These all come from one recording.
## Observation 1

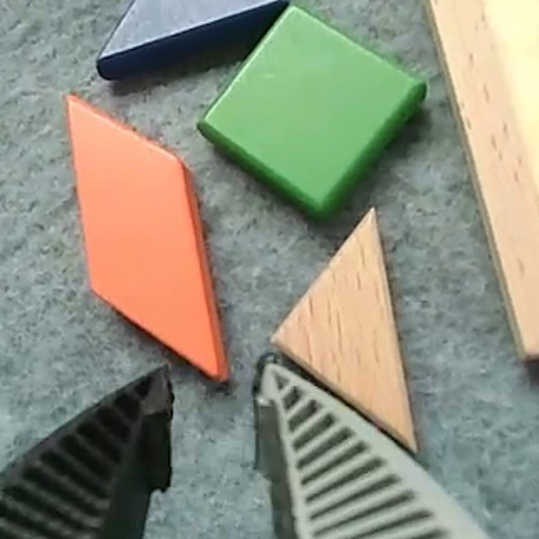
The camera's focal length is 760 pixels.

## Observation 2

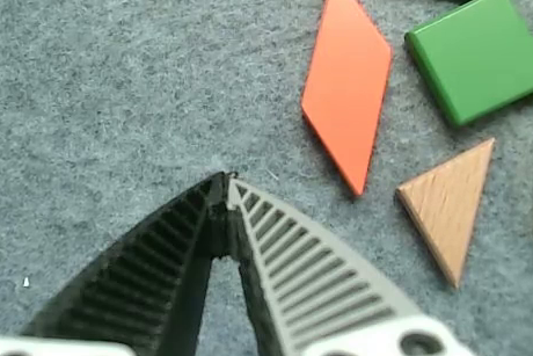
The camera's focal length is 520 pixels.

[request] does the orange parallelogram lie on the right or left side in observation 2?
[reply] Right
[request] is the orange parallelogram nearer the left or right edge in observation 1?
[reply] Left
